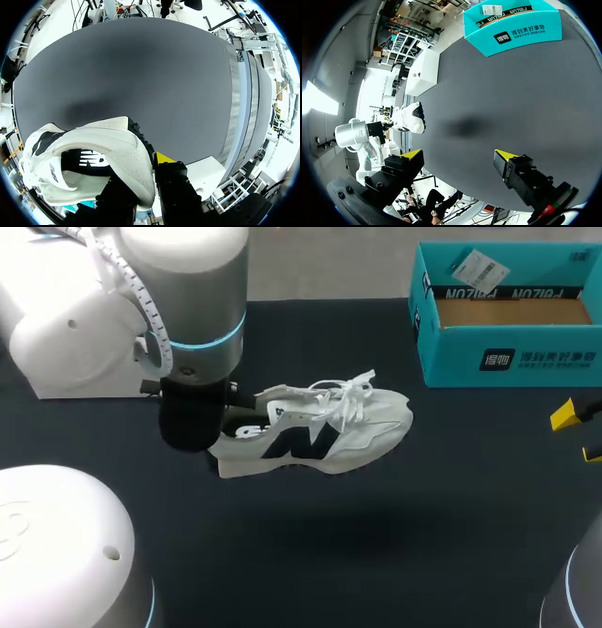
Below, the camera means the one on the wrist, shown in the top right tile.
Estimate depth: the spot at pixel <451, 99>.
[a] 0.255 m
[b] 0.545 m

[b]

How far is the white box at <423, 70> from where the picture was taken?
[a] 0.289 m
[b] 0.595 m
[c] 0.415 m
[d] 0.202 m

[b]

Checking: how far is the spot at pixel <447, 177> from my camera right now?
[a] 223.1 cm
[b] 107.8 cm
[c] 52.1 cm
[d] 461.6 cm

[c]

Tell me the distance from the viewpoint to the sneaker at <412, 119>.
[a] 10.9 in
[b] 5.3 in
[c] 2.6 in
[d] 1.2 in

[a]

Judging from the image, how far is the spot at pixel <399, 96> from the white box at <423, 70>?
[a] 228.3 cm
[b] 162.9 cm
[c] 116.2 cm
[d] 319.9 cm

[b]

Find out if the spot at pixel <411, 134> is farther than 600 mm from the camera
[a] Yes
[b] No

[a]

